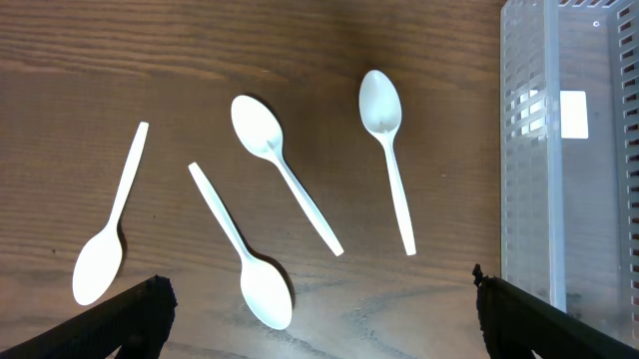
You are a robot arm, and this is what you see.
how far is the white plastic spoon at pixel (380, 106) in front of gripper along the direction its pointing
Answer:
8.8 in along the approach axis.
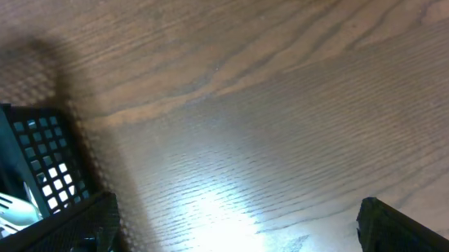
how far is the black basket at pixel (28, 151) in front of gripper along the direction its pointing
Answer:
4.9 in along the approach axis.
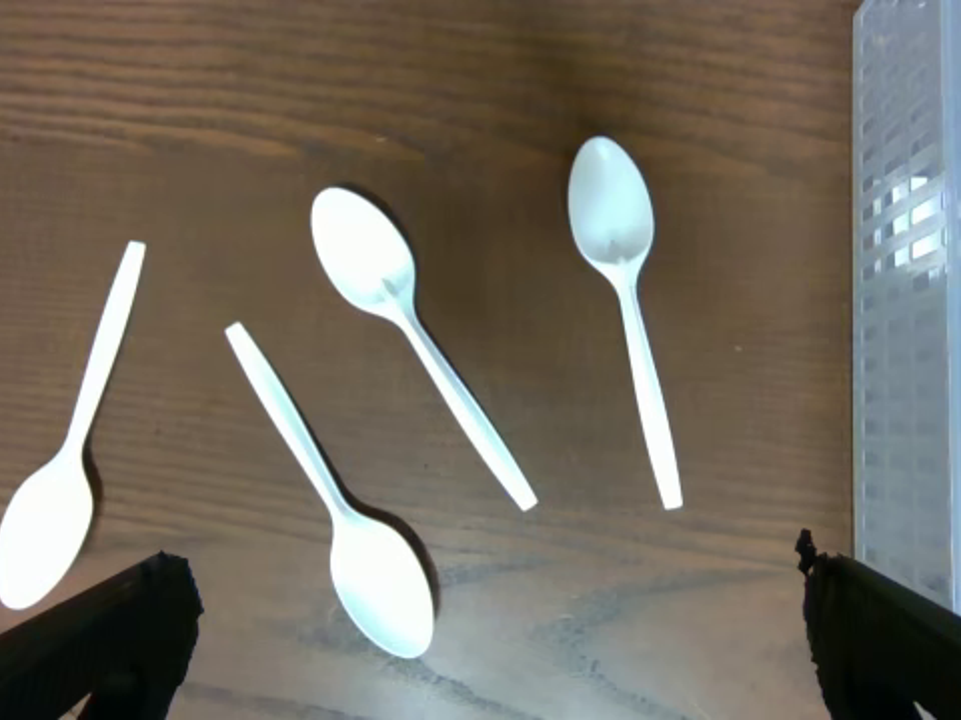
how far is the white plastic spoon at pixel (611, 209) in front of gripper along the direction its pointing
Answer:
8.8 in along the approach axis.
